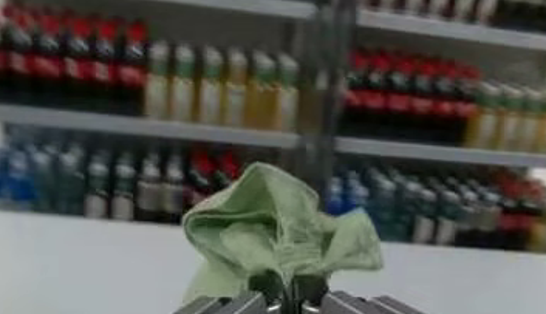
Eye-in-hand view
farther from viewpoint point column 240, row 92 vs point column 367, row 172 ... point column 367, row 172
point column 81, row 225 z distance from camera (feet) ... 2
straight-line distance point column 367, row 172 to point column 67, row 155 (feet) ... 3
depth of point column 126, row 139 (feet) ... 5
